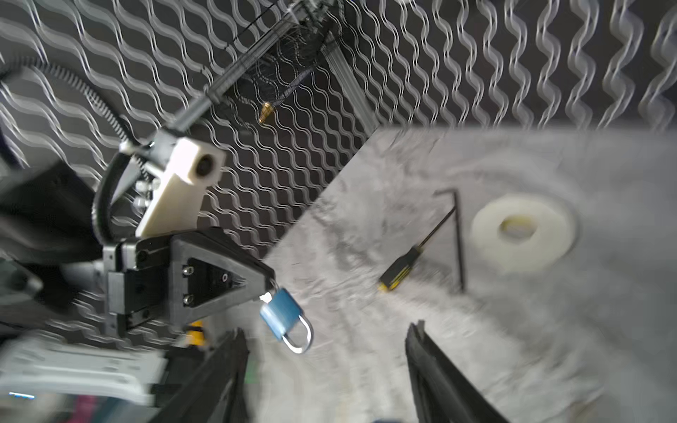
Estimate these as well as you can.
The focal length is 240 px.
Were the wrist camera rolled upside down about its lens axis, would the blue padlock show up to the right or left of the white tape roll?
A: left
B: right
Answer: B
Which side of the blue padlock, left or right from the camera's view, is farther from the white tape roll for a hand to reach in?
A: left
B: right
Answer: A
If a sensor reports each object's distance from the lens in meters, which reading would be lower, the blue padlock or the white tape roll?
A: the white tape roll
B: the blue padlock
Answer: B
Scanning upward from the bottom edge of the image, which of the blue padlock or the white tape roll do you hit first?
A: the white tape roll
B: the blue padlock
Answer: B
If the camera fired its flash, would the blue padlock catch less of that light than the white tape roll?
A: no
B: yes
Answer: A
